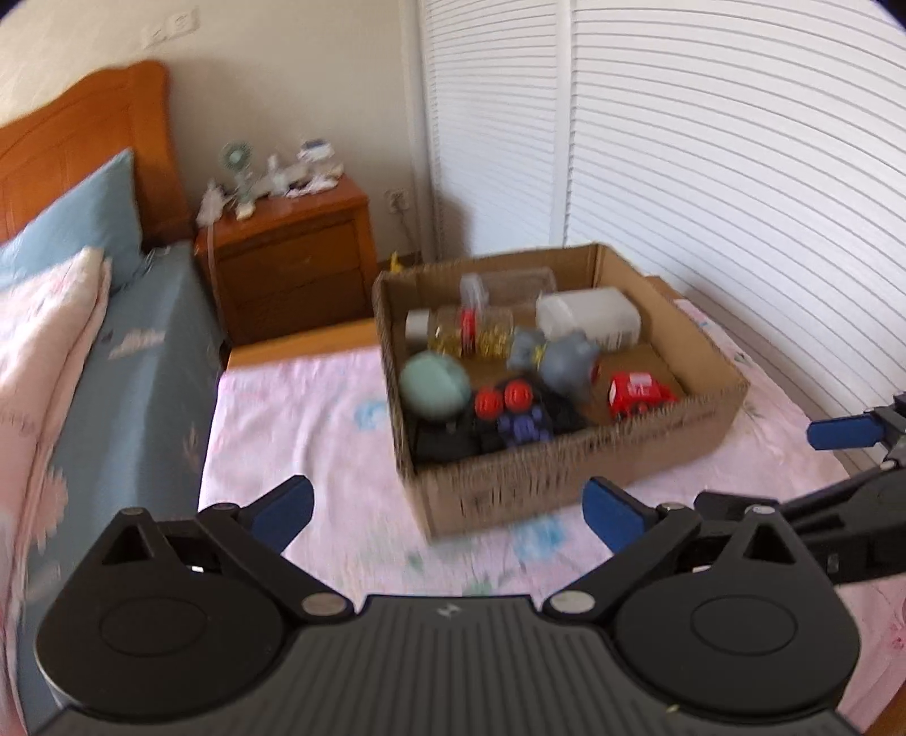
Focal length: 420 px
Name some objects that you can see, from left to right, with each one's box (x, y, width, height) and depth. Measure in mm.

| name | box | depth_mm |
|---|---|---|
| wooden nightstand | [195, 176, 183, 169] | 1052 |
| pink blanket | [199, 302, 707, 426] | 355 |
| small green fan | [220, 142, 33, 62] | 959 |
| clear plastic bottle | [267, 154, 22, 43] | 1056 |
| cardboard box | [374, 245, 374, 293] | 236 |
| light green round object | [399, 352, 73, 70] | 305 |
| clear plastic container | [405, 306, 109, 54] | 350 |
| clear plastic container | [460, 267, 97, 43] | 394 |
| gray plush toy | [507, 328, 94, 75] | 310 |
| white plastic bottle | [536, 287, 105, 65] | 349 |
| red toy car | [609, 372, 67, 48] | 295 |

